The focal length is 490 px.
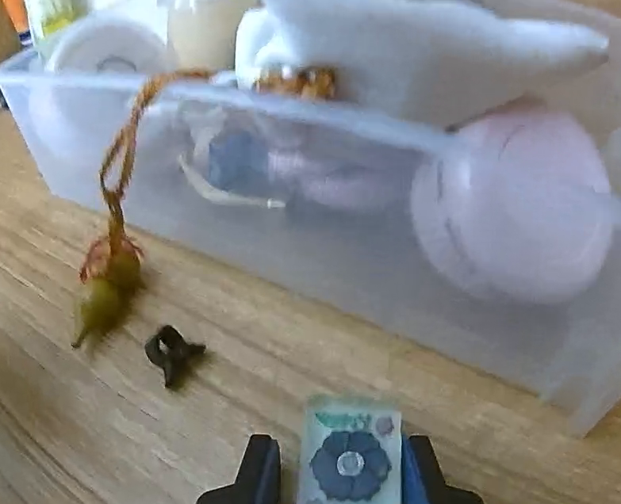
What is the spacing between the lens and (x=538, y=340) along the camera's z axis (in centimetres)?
11.4

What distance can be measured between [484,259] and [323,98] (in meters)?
0.052

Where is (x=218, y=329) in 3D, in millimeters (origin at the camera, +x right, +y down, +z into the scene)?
(-30, 25, 158)

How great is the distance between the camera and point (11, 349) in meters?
0.159

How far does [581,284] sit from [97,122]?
0.152 metres

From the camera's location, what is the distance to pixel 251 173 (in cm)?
13.2

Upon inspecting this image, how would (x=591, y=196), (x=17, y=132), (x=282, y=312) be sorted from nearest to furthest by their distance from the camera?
(x=591, y=196)
(x=282, y=312)
(x=17, y=132)

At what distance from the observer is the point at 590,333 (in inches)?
3.97

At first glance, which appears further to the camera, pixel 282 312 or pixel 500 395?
pixel 282 312

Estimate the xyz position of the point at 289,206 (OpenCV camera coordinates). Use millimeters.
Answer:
(-6, -13, 134)

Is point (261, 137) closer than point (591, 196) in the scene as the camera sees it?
No

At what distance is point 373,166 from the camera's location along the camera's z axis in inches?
4.18

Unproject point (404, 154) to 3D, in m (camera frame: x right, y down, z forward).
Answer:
(0.019, -0.020, 0.098)

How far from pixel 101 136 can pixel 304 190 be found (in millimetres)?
84

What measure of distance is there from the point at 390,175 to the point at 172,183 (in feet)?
0.271

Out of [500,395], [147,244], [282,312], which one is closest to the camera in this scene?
[500,395]

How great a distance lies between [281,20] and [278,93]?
2.0 cm

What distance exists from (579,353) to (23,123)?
0.739 ft

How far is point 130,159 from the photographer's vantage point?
0.135 metres

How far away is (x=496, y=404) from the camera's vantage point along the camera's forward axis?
0.430 feet

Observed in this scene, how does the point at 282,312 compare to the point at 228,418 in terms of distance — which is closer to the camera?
the point at 228,418

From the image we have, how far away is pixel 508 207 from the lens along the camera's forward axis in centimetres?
9.2

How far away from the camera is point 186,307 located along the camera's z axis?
0.545 ft
